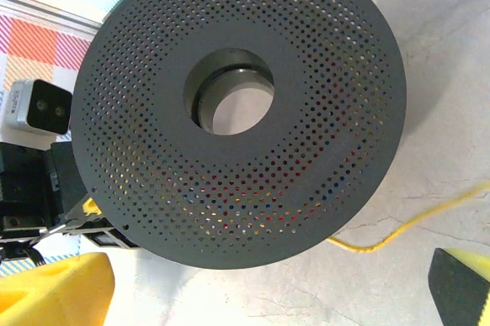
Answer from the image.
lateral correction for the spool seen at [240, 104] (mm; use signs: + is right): -31
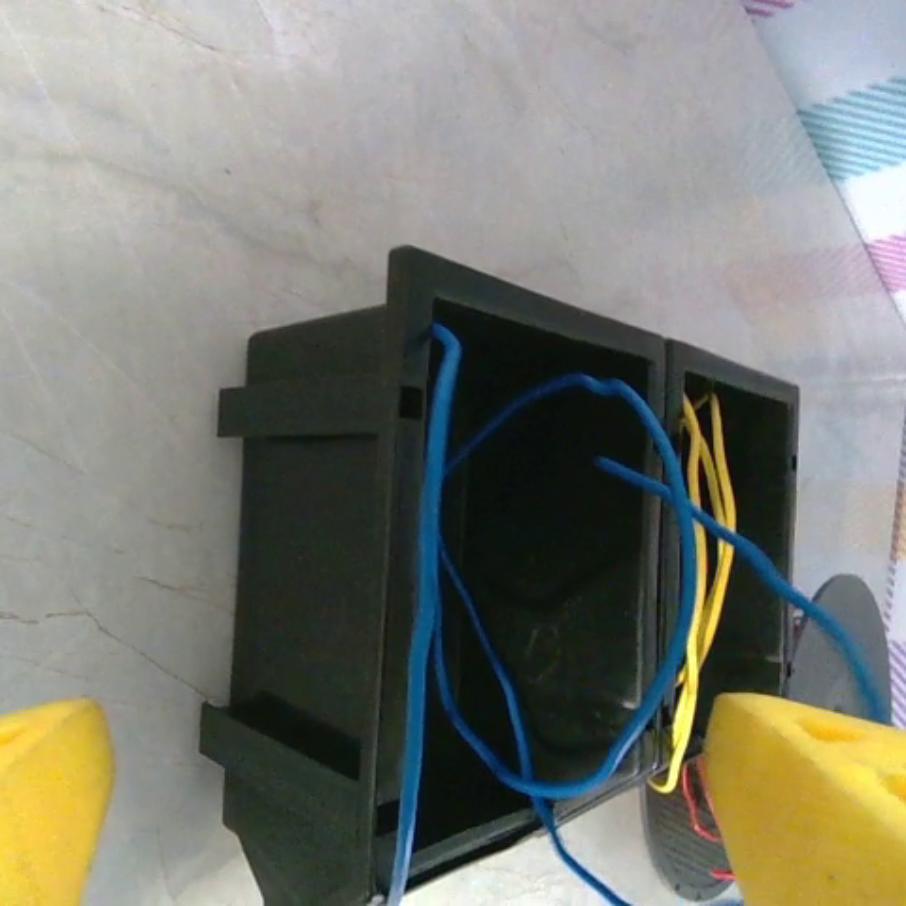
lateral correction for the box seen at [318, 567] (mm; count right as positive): -21
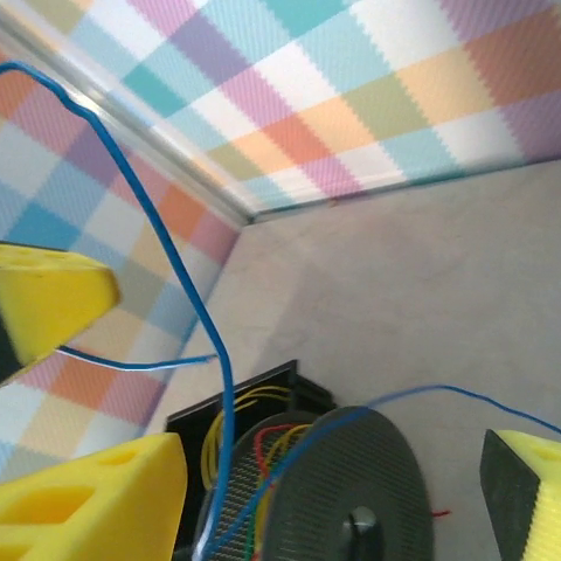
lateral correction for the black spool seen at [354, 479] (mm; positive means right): 19
